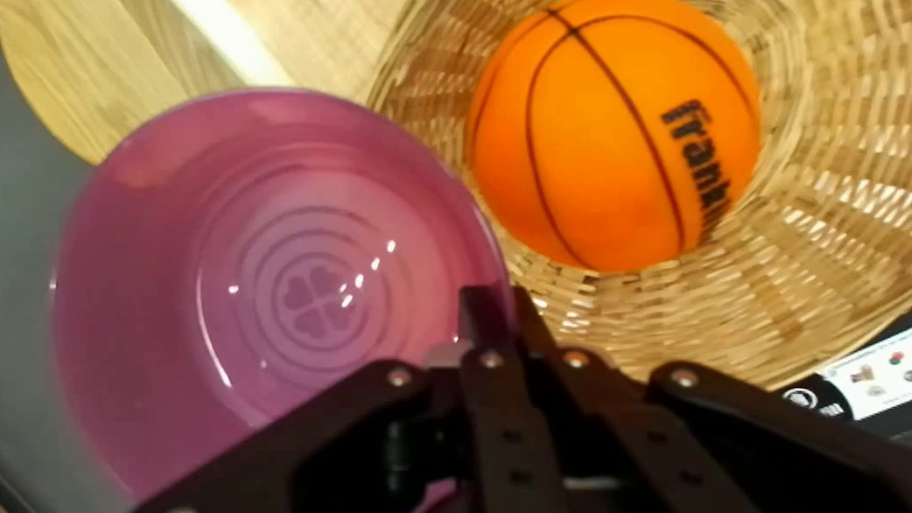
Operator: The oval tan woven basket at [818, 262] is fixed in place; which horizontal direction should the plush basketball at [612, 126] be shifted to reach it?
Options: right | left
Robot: right
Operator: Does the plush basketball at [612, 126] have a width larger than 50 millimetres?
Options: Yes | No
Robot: Yes
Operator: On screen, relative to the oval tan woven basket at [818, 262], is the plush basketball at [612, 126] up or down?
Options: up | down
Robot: up
